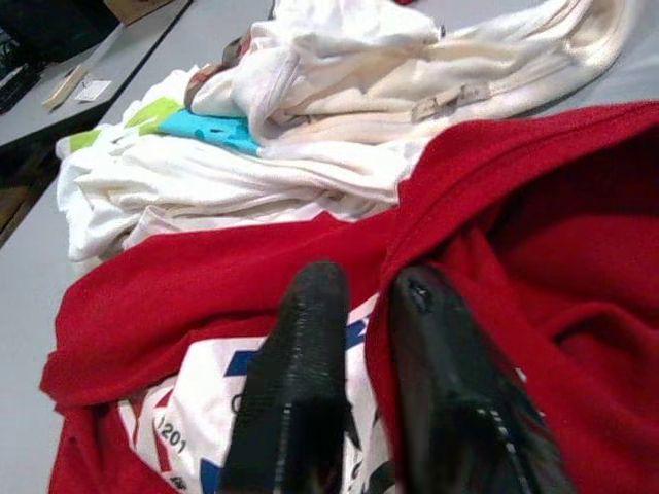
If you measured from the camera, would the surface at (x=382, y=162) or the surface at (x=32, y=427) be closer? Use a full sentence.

Of the surface at (x=382, y=162) and the surface at (x=32, y=427), the one in front from the camera's view is the surface at (x=382, y=162).

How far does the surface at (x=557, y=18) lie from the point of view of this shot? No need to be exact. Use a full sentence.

The surface at (x=557, y=18) is at a depth of 25 cm.

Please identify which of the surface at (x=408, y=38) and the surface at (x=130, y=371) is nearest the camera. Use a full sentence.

When the surface at (x=408, y=38) and the surface at (x=130, y=371) are compared by distance to the camera, the closer is the surface at (x=130, y=371).

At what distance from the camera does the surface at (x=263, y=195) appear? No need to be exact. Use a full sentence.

Measured from the camera, the surface at (x=263, y=195) is 26 cm away.

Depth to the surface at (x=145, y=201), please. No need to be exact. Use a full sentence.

The depth of the surface at (x=145, y=201) is 27 cm.

